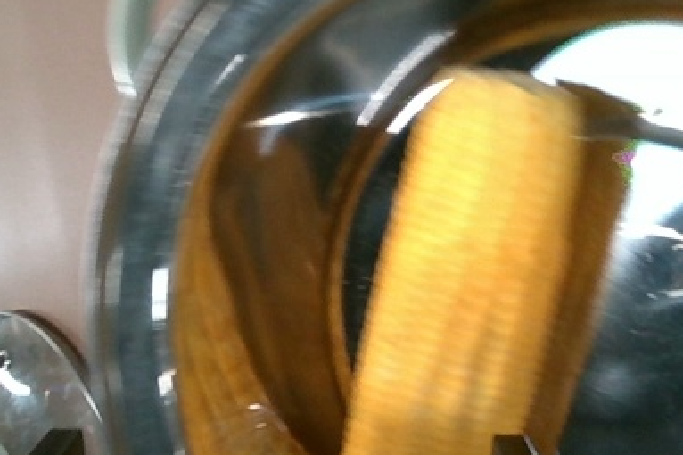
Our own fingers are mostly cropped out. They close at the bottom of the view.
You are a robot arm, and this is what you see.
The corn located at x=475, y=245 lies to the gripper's right.
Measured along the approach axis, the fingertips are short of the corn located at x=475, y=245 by 1.0 in.
